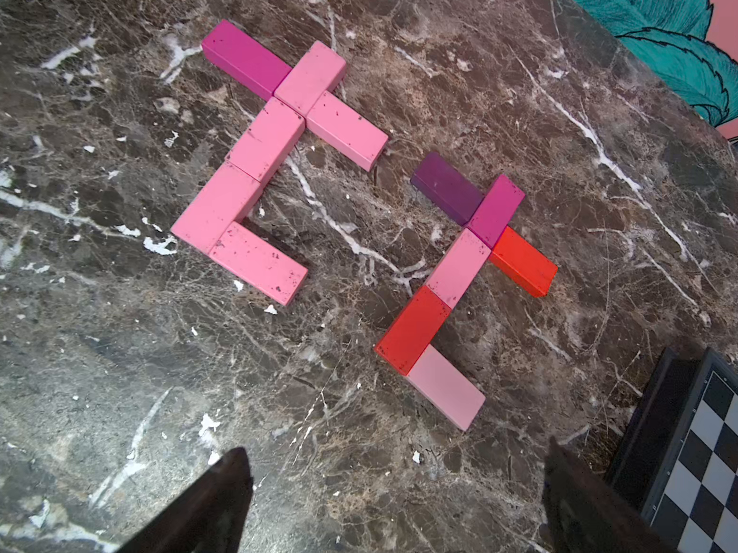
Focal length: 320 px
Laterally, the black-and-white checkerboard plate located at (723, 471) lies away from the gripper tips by 27.3 cm to the right.
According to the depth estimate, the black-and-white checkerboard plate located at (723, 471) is 26.8 cm from the camera.
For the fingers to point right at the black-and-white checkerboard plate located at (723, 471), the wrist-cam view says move down.
